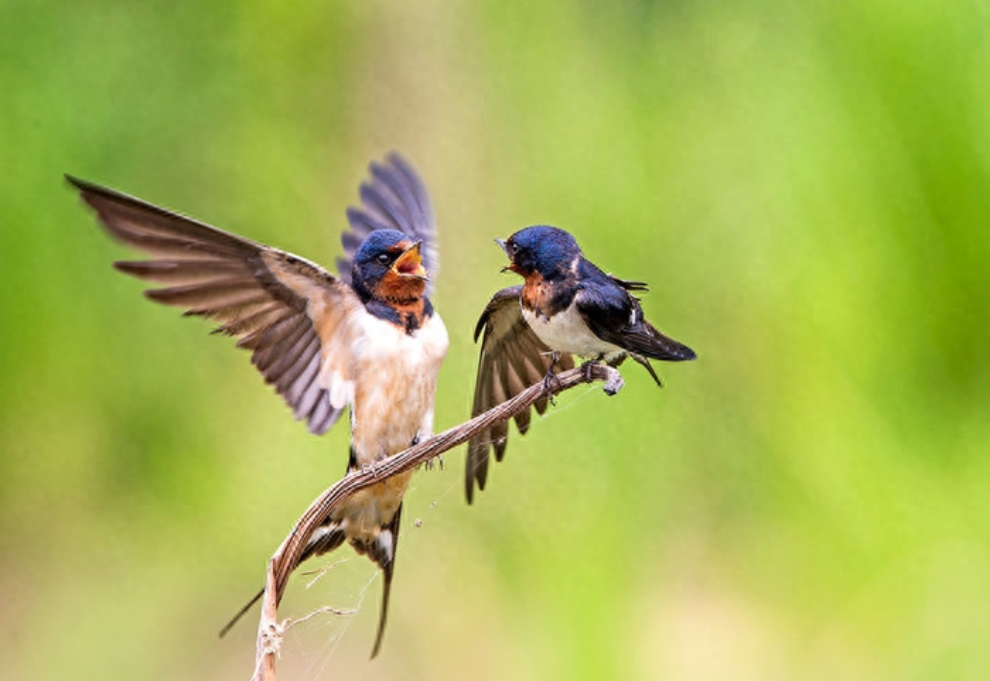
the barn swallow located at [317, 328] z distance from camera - 0.694m
